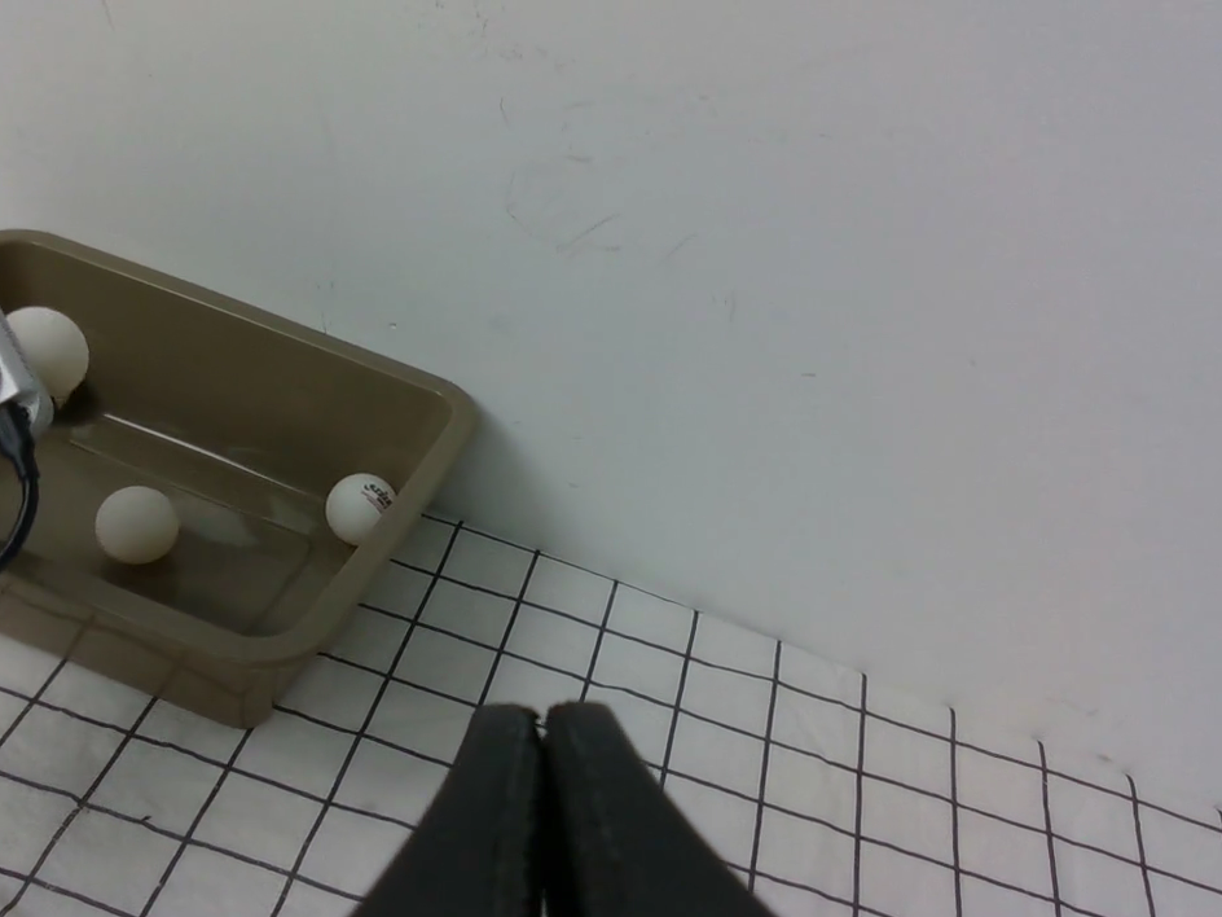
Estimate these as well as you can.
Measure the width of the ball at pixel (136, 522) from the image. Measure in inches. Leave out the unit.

1.6

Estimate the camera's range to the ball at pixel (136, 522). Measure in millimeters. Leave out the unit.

598

